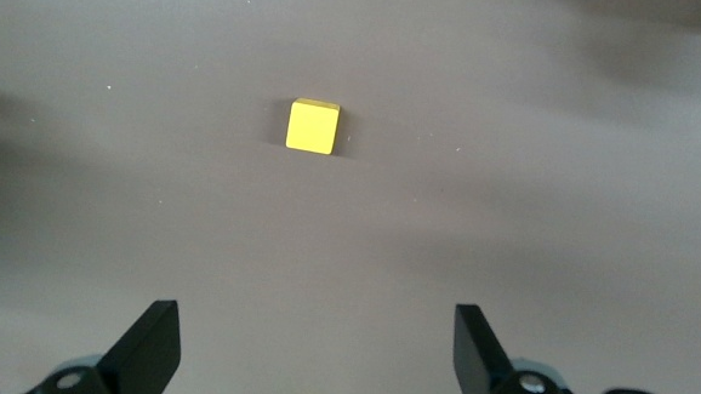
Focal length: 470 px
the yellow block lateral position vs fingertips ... Left by 3 cm
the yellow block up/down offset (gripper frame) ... Up by 4 cm
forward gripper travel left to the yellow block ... 34 cm
